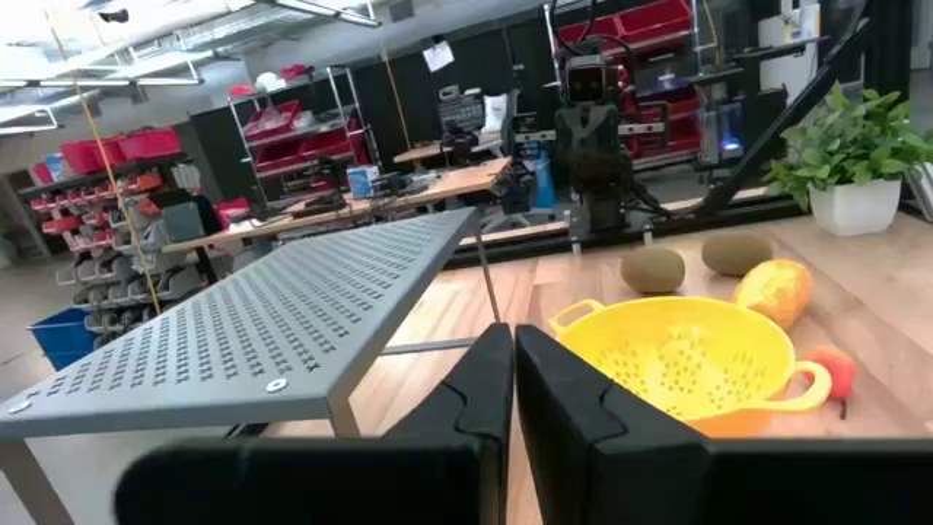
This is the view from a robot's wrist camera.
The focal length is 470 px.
Only counting the approach direction, the colander at [691, 350] is forward of the fingertip plane by 8.0 inches.
The left/right displacement of the colander at [691, 350] relative to the tool tip is 5.9 inches right.
